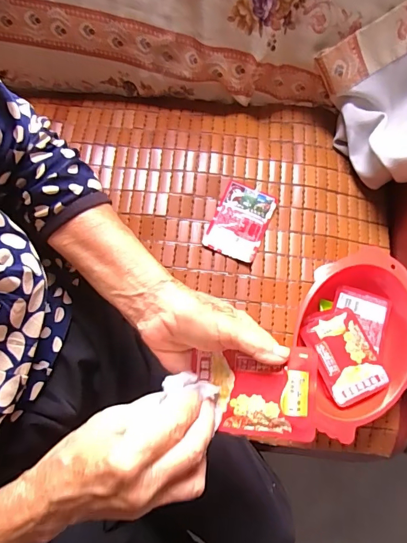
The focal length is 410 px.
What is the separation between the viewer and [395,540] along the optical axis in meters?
0.84

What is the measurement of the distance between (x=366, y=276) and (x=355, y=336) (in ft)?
0.24

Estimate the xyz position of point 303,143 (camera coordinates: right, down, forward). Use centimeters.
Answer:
(14.3, -18.3, 58.6)

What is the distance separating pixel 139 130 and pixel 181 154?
76mm

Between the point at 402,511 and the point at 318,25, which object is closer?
the point at 318,25

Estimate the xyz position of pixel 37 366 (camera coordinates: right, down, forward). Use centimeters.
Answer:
(-14.0, 8.1, 34.7)

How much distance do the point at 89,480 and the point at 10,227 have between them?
0.632ft

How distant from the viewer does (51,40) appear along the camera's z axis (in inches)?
21.56

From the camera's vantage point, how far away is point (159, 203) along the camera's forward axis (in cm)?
55.2

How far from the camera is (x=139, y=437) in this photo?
0.28m

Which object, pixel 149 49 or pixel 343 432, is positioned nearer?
pixel 343 432

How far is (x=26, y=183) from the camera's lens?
332 mm

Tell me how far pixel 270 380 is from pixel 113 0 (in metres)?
0.49

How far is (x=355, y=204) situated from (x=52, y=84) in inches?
18.82

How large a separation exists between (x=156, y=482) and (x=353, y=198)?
458mm

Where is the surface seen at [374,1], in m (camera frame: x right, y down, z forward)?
(0.205, -0.323, 0.491)

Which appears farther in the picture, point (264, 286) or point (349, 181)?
point (349, 181)

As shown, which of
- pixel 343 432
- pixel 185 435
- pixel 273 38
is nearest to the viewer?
pixel 185 435

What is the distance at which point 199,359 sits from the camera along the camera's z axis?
1.094 feet

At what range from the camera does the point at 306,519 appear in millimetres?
862

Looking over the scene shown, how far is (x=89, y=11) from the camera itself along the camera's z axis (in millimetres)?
518

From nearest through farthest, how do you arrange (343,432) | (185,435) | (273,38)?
1. (185,435)
2. (343,432)
3. (273,38)

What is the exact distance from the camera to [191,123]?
1.948 feet
